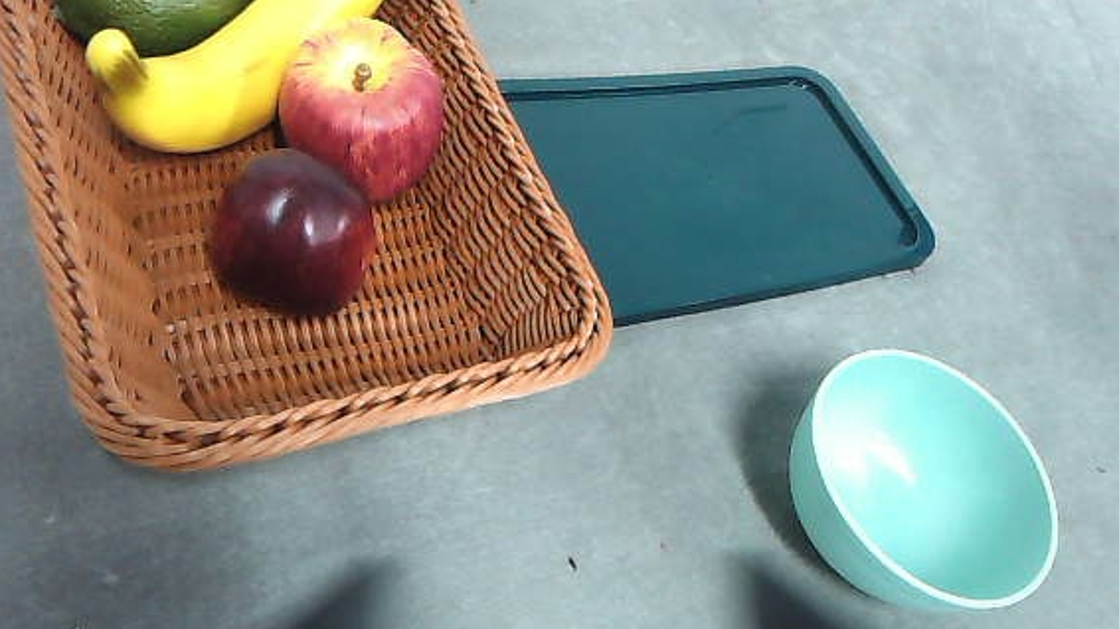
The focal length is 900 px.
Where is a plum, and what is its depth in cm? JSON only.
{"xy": [295, 230], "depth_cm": 33.3}
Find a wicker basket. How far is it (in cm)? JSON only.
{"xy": [513, 214], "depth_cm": 39.6}
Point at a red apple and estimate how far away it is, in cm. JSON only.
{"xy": [362, 107], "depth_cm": 36.7}
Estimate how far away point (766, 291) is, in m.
0.488
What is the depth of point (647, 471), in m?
0.408
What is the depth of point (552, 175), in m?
0.484
